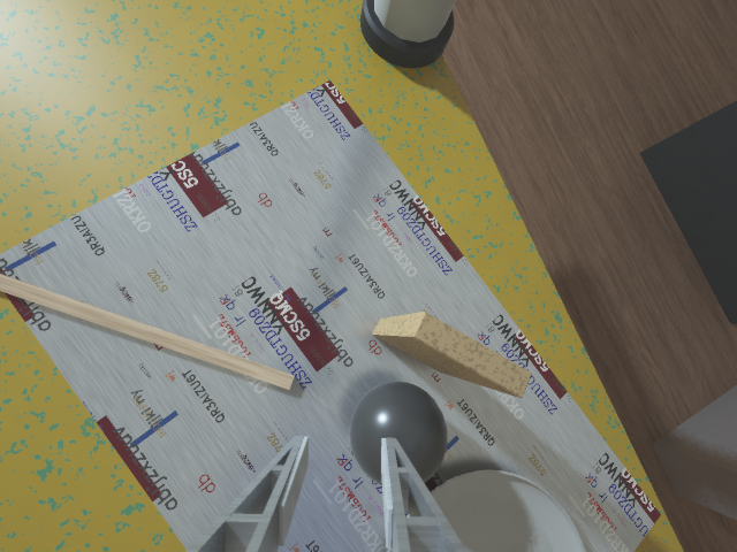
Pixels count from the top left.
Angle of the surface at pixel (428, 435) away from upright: 67 deg
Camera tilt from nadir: 14 deg
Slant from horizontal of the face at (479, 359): 0 deg
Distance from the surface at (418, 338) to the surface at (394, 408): 6.6 centimetres
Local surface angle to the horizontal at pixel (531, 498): 18 deg
